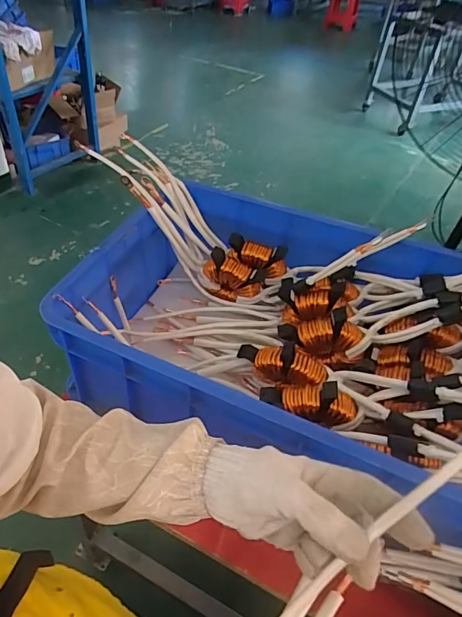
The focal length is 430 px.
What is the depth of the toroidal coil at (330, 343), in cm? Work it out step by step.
Edge pixels: (297, 333), (364, 333)
Physical size ≈ 10.3 cm
Size in the image = 364 − 297 = 67 px
Distance = focal length × physical size / size in the image = 430 × 10.3 / 67 = 66.1 cm
